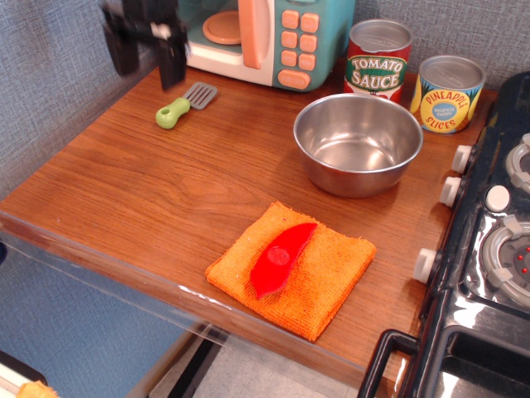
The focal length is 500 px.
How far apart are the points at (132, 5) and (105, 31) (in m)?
0.049
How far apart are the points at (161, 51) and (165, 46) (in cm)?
0.7
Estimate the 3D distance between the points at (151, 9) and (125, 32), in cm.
4.5
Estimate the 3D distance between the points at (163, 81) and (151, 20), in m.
0.055
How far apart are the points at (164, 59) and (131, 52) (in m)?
0.067
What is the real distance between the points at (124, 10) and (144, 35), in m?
0.027
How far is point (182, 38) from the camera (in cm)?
44.8
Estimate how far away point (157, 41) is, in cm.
46.2
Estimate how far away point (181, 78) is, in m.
0.490
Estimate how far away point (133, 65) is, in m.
0.513
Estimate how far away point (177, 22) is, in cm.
44.5
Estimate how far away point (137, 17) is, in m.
0.451
